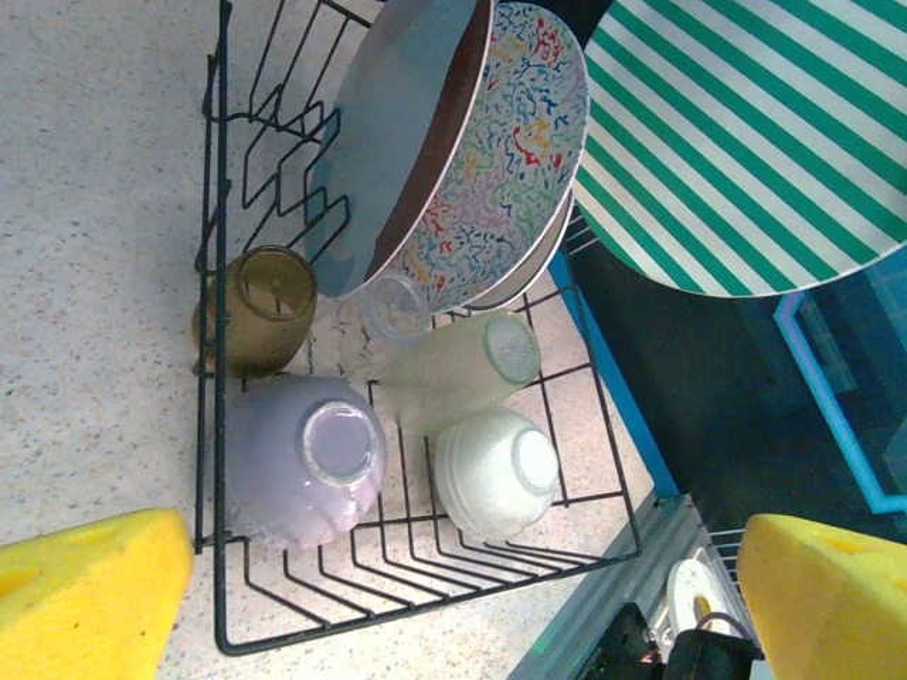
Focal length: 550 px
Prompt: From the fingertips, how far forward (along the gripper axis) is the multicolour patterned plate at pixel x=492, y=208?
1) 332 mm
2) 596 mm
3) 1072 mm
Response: 1)

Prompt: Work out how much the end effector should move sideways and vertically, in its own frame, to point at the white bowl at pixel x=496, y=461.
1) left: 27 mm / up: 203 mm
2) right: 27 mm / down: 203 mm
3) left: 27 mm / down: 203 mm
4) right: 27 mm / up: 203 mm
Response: 2)

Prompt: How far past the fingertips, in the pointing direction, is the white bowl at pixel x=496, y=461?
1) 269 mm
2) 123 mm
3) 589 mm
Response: 1)

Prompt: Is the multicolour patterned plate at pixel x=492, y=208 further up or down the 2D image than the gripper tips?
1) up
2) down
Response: 1)

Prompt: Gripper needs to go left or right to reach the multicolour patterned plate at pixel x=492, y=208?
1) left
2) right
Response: 2)

